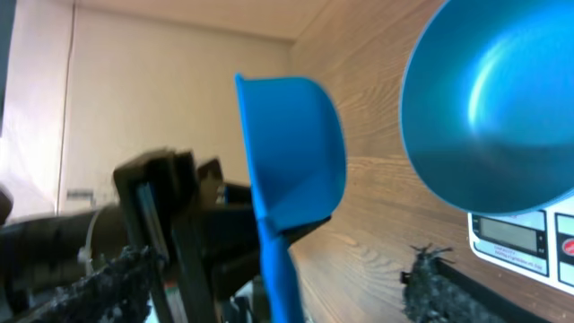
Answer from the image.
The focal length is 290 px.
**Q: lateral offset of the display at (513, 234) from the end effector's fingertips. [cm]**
Right 21 centimeters

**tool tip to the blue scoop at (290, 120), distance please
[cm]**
6 centimeters

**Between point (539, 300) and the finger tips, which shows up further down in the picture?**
Point (539, 300)

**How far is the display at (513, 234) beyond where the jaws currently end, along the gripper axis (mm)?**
138 millimeters

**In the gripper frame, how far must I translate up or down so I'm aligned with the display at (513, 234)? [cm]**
Down 10 centimeters

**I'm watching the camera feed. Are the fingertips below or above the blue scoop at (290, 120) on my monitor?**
Below

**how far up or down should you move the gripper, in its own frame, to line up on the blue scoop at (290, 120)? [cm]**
Up 3 centimeters

